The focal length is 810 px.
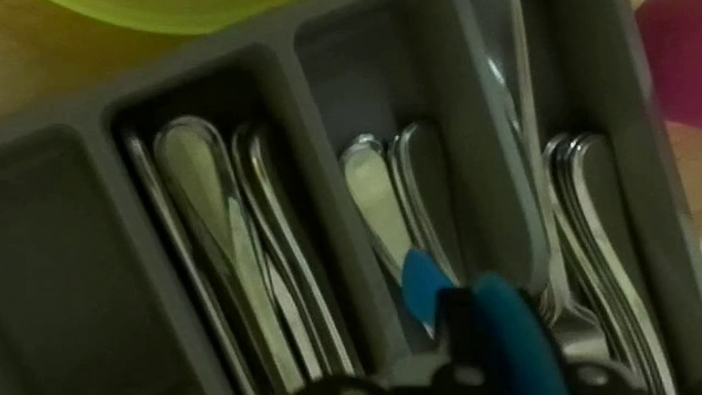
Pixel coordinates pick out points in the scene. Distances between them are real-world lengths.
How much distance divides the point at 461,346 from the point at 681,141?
256 mm

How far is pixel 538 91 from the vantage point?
32.4 cm

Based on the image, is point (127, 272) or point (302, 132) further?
point (127, 272)

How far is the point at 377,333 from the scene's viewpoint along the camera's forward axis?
28.9 cm

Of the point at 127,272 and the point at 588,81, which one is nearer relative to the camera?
the point at 127,272

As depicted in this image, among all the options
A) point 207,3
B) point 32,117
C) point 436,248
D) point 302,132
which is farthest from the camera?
point 436,248

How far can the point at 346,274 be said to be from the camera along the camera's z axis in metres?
0.290

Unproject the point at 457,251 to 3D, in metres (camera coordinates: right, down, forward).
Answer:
(0.041, 0.021, 0.317)

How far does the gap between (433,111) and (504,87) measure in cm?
3.7

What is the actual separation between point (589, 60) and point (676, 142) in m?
0.074

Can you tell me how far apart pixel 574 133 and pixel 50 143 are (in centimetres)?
19.6

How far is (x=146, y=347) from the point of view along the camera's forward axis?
0.292 metres

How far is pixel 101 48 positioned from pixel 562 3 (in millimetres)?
169

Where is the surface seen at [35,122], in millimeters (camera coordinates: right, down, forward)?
(-92, -22, 237)

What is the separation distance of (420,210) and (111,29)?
12.9 centimetres

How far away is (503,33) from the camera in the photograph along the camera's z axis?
0.295m

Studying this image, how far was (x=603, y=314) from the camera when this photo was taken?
0.331 metres

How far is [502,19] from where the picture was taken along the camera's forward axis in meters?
0.295

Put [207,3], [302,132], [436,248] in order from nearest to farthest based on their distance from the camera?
1. [302,132]
2. [207,3]
3. [436,248]

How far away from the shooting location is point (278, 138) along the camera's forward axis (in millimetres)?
281

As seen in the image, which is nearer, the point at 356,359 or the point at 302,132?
the point at 302,132

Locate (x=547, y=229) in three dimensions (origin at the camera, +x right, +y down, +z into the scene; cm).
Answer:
(7.3, 1.2, 30.3)

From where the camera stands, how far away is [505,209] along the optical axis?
296mm
